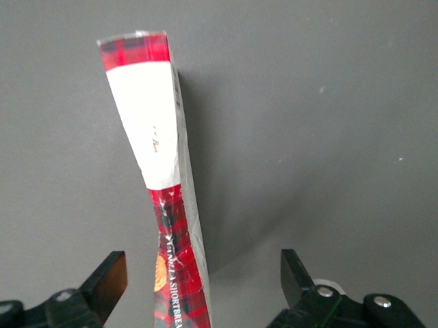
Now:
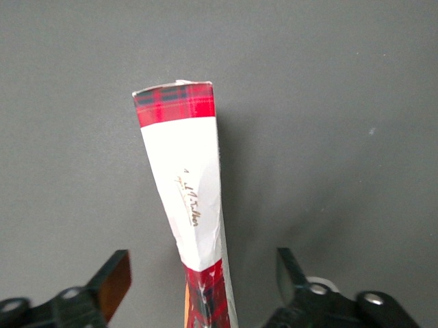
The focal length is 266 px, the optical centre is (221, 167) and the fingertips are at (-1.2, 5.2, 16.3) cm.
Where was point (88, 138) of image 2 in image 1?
[62, 99]
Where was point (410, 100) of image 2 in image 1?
[355, 61]
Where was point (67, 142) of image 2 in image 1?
[42, 103]
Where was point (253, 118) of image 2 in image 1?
[216, 79]
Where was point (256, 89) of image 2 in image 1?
[217, 52]
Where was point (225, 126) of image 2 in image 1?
[190, 88]
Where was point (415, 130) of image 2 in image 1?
[359, 88]
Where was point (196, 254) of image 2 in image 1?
[157, 177]
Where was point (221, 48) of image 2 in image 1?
[184, 14]
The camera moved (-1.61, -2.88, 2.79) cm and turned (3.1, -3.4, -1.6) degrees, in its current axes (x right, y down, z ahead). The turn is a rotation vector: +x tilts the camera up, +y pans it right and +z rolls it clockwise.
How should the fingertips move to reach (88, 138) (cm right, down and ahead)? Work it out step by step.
In image 1: (62, 99)
Lens distortion: small
Corrected for the turn = (62, 99) rotated by (-3.1, 3.4, 1.6) degrees = (86, 112)
Shift in y = 112 - 138 = -26 px
Pixels from centre = 112 - 167 = -55 px
Depth = (focal length · move down - pixels from centre · move ahead) / shift = (266 · (-2.88) - (-55) · 2.79) / (-26) = (-766.08 - (-153.45)) / (-26) = -612.63 / (-26) = 23.6 cm
Right of the camera = (x - centre x) · depth / focal length = (88 - 221) · 23.6 / 266 = -11.8 cm
Down from the camera = (y - centre y) · depth / focal length = (138 - 167) · 23.6 / 266 = -2.6 cm
Offset = (right, down, depth) - fingertips = (-11.8, -2.6, 23.6) - (-1.2, 5.2, 16.3) = (-10.6, -7.8, 7.3) cm
Is that point where the fingertips would close? no
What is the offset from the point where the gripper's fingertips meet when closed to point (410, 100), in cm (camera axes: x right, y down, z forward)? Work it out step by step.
In image 1: (355, 61)
Lens distortion: small
Corrected for the turn = (355, 61) rotated by (-3.1, 3.4, 1.6) degrees = (375, 78)
Shift in x = 375 - 410 = -35 px
Pixels from centre = 375 - 221 = 154 px
Depth = (focal length · move right - pixels from centre · move ahead) / shift = (266 · (-1.61) - 154 · 2.79) / (-35) = (-428.26 - 429.66) / (-35) = -857.92 / (-35) = 24.5 cm
Right of the camera ≈ 17.6 cm
Down from the camera ≈ -6.2 cm
Offset = (right, down, depth) - fingertips = (17.6, -6.2, 24.5) - (-1.2, 5.2, 16.3) = (18.8, -11.4, 8.2) cm
Is that point where the fingertips would close? no
